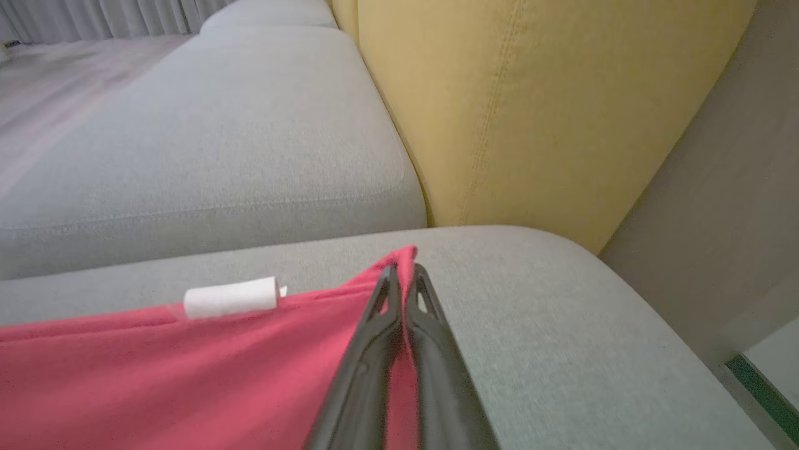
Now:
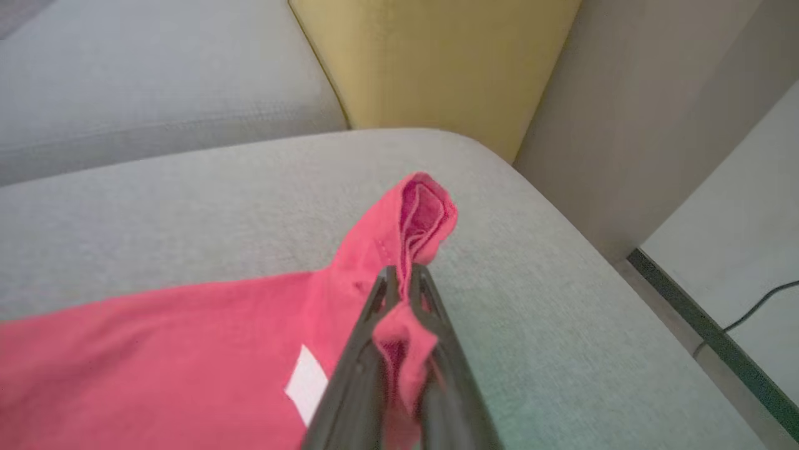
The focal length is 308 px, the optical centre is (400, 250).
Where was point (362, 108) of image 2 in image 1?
[448, 197]
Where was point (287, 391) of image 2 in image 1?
out of view
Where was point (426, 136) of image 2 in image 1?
[527, 248]
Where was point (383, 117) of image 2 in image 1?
[469, 209]
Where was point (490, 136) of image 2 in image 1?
[584, 234]
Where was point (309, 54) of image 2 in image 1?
[392, 130]
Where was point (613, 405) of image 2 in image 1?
out of view
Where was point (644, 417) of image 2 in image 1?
out of view
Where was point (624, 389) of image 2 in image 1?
out of view
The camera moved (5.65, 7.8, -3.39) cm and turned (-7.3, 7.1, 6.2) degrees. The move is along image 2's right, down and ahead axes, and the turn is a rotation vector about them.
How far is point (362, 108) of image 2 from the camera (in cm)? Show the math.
Match in image 1: (448, 197)
Lens distortion: small
Without the rotation = (448, 197) rotated by (7.3, -7.1, -6.2) degrees = (402, 153)
Shift in y = 153 − 108 = 45 px
Pixels from centre = 153 − 250 = -97 px
Depth = (focal length × move down − pixels from centre × move ahead) / shift = (308 × 7.8 − (-97) × (-3.39)) / 45 = (2402.4 − 328.83) / 45 = 2073.57 / 45 = 46.1 cm
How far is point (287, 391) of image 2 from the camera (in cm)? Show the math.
Match in image 1: out of view, so can't triangulate
Depth by eye ≈ 14.6 cm
